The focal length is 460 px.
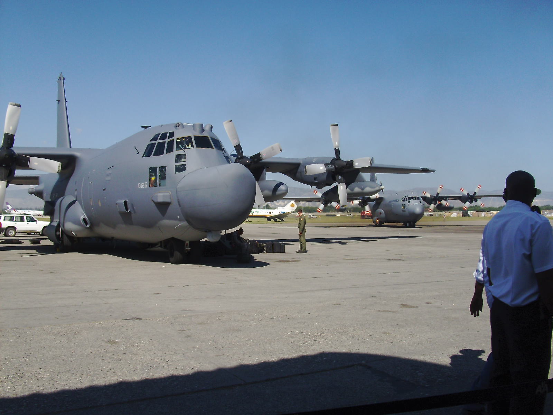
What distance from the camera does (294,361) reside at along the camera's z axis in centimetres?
495

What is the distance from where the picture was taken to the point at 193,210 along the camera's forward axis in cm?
1180

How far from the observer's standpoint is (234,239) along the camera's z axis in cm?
1502

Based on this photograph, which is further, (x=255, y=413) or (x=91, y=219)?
(x=91, y=219)

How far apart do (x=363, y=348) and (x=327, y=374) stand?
40.1 inches

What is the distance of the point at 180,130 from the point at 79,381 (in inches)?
385

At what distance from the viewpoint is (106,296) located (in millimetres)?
8562

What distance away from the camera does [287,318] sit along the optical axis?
22.5 ft

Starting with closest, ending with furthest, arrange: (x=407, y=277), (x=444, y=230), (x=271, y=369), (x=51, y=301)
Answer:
(x=271, y=369), (x=51, y=301), (x=407, y=277), (x=444, y=230)

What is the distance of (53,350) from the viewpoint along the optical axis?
17.2ft

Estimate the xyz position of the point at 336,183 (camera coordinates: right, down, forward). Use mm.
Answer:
(3106, -1262, 23594)

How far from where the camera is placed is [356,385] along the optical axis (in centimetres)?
427

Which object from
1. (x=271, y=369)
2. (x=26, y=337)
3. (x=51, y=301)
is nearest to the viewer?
(x=271, y=369)

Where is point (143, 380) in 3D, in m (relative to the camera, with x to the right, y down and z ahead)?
(-1.28, 1.67, 4.38)

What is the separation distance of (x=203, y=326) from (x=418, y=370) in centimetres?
301

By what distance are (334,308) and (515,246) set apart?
462 centimetres

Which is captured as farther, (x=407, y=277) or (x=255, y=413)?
(x=407, y=277)

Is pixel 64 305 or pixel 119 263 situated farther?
pixel 119 263

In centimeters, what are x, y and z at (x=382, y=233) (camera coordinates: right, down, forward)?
(786, 192, 3391)

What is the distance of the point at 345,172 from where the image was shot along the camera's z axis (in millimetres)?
23531

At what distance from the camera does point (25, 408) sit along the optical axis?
3.74m

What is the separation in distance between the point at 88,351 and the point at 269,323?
2.44 meters

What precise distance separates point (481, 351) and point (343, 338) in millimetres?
1631
